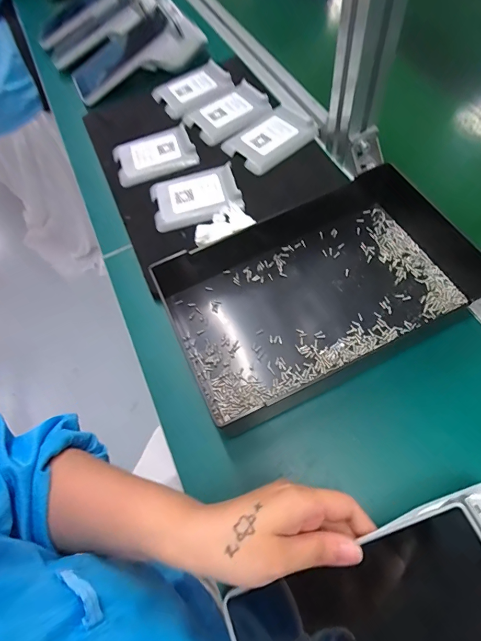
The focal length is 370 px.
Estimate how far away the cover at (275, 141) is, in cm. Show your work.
Opposite edges: (244, 167), (314, 121)
Actual size ≈ 10.5 cm
Size in pixels = √((314 - 244)² + (167 - 121)²) = 84 px
Distance = focal length × actual size / size in pixels = 370 × 10.5 / 84 = 46.2 cm
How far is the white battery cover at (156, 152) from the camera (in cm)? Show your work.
Opposite edges: (118, 171), (194, 145)
Actual size ≈ 10.5 cm
Size in pixels = √((194 - 118)² + (171 - 145)²) = 80 px
Distance = focal length × actual size / size in pixels = 370 × 10.5 / 80 = 48.6 cm
